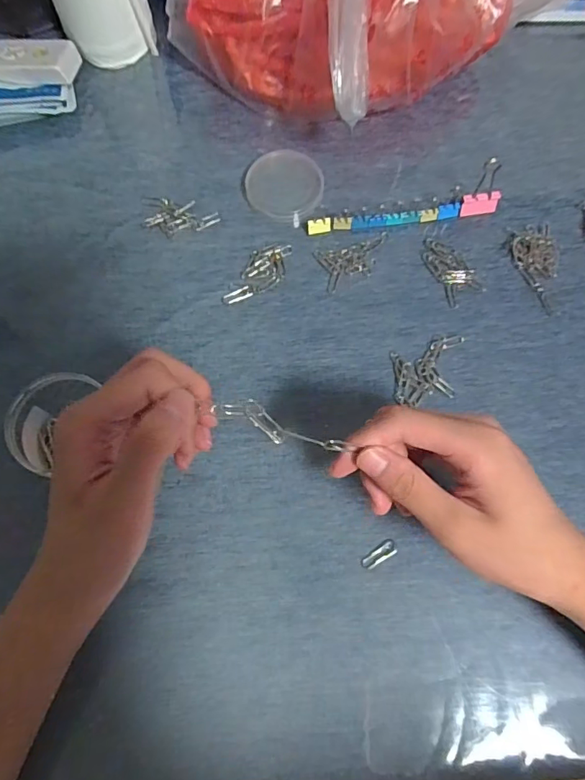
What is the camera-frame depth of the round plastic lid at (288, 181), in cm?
43.0
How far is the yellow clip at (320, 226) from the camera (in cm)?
41.7
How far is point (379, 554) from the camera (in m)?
0.33
